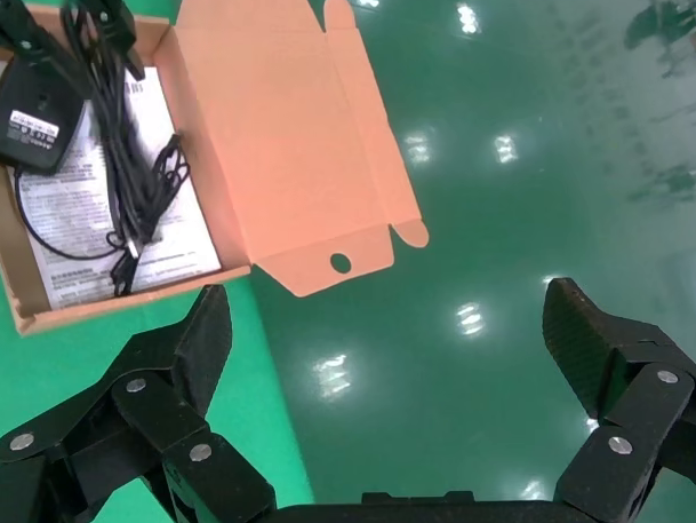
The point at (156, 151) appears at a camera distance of 48 cm.
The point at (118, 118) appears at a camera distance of 44 cm.
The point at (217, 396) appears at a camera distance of 45 cm.
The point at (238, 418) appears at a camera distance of 46 cm.
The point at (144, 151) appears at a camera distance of 47 cm.
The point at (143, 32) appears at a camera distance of 45 cm.
